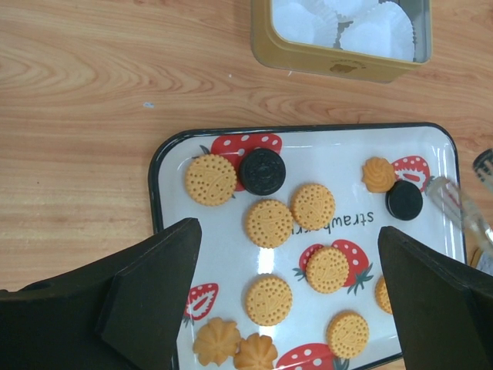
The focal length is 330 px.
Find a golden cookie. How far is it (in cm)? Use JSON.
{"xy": [212, 181], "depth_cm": 30.6}
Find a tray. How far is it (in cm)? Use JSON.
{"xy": [325, 150], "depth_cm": 35.9}
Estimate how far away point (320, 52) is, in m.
0.310
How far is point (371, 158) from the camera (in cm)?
37.7
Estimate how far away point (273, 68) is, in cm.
34.4
